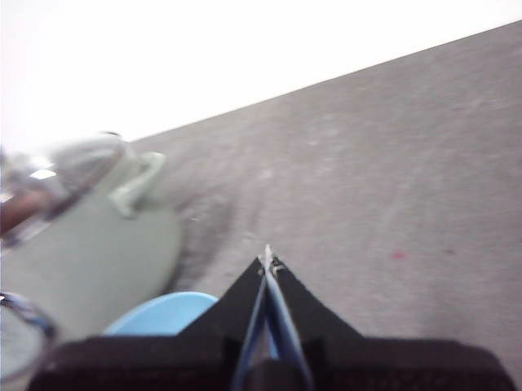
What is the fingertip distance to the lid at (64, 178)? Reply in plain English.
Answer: Looks like 37.6 centimetres.
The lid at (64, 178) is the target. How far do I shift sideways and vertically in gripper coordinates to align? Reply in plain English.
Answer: Shift 23.3 centimetres left and 6.4 centimetres down.
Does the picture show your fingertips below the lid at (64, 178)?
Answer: Yes.
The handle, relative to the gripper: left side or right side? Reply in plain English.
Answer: Left for the handle.
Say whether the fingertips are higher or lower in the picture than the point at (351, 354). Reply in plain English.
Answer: In the picture, the fingertips appear higher than the point at (351, 354).
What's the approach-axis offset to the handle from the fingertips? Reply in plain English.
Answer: Still 17.0 centimetres.
